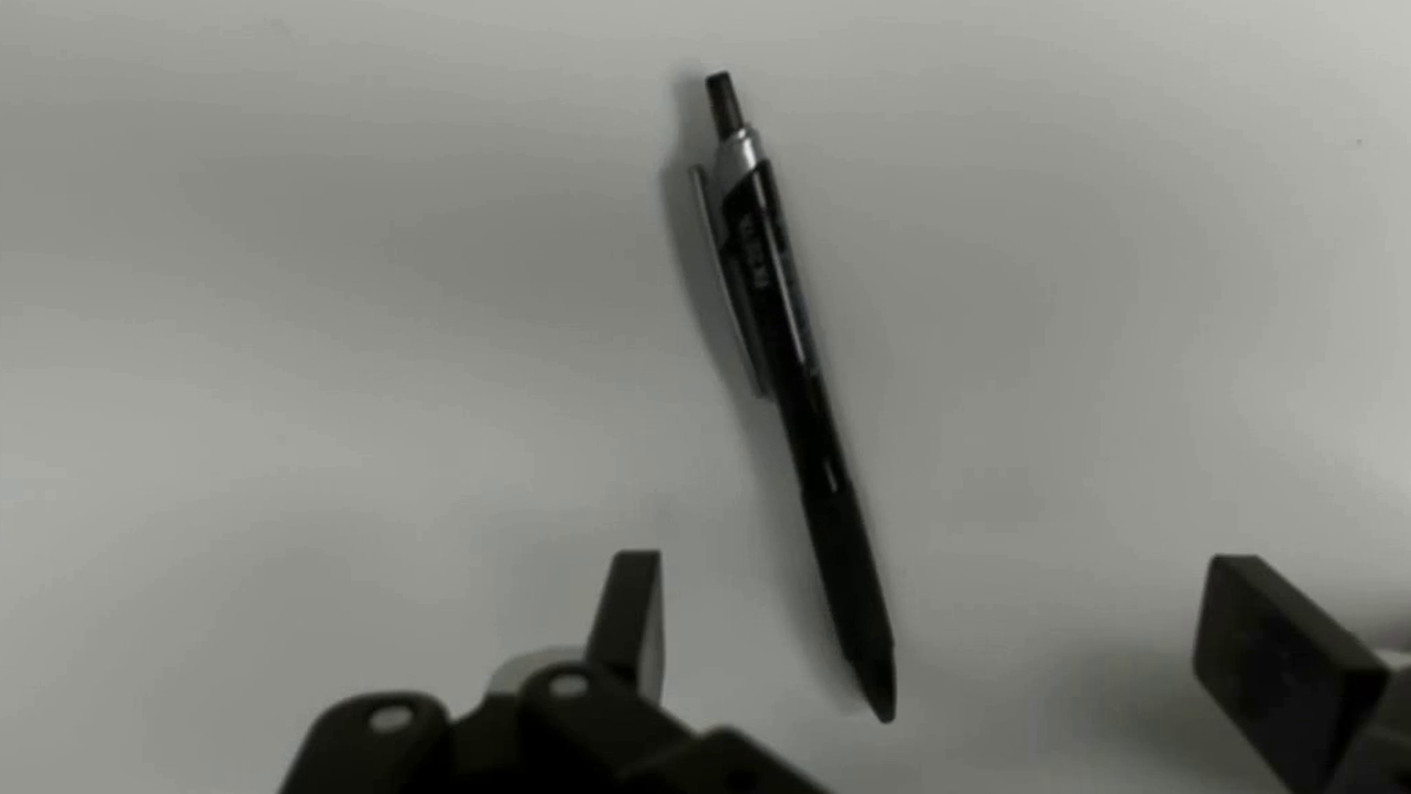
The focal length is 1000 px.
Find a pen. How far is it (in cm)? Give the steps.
Pixel: (812, 427)
Edge pixels: (706, 77), (874, 713)
Apparent size = sqrt((874 - 706)^2 + (713 - 77)^2) = 658 px
Real size: about 13.9 cm
Depth = focal length * real size / apparent size = 1000 * 13.9 / 658 = 21.1 cm
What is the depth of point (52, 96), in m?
0.187
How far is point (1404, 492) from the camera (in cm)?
21.3
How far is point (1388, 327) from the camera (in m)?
0.201
